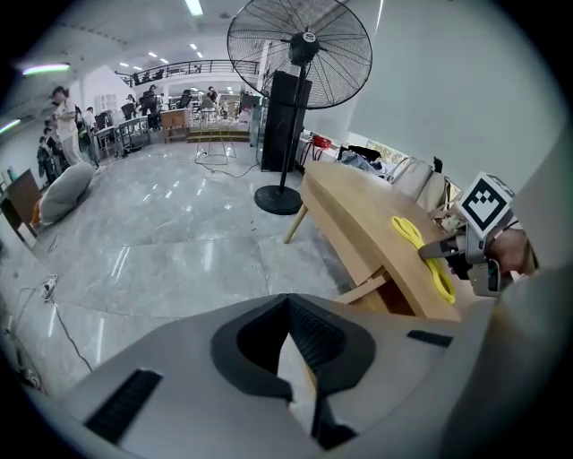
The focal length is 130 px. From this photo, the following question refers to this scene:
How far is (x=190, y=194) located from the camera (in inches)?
38.92

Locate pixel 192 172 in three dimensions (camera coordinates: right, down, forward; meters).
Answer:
(-1.070, -0.635, 1.293)

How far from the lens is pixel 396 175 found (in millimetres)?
592

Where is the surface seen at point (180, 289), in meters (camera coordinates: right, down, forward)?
(-0.466, 0.267, 0.477)

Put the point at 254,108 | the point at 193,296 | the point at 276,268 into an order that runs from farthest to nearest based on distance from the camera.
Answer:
the point at 254,108, the point at 276,268, the point at 193,296

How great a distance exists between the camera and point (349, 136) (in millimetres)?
1069

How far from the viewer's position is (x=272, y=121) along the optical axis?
3.835 ft

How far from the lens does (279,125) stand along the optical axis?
1.214 meters

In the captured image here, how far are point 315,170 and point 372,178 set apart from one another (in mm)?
327

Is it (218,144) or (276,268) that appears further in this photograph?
(218,144)

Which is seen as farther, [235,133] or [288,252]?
[235,133]

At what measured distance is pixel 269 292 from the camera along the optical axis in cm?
55.8

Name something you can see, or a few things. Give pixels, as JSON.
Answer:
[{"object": "tall standing fan", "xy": [298, 54]}]

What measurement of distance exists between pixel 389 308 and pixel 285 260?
52.6cm

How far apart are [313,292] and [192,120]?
4.804 m

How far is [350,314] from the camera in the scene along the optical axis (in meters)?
0.072

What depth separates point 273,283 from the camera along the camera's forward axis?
0.592 meters

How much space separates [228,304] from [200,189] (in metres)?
1.016
